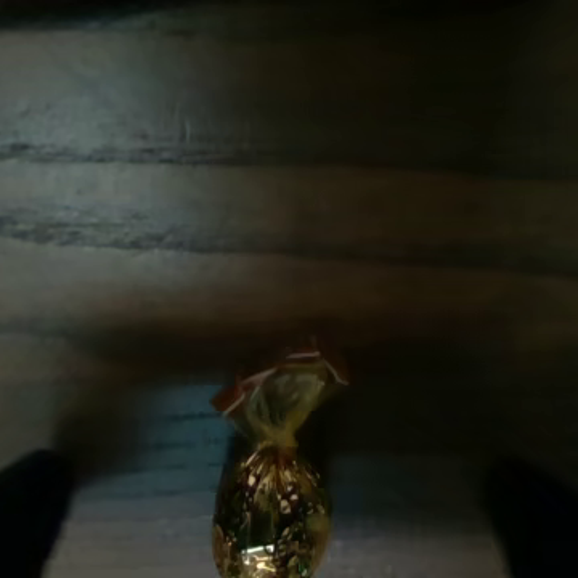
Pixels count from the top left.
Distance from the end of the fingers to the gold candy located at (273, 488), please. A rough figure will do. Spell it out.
Thirteen millimetres.

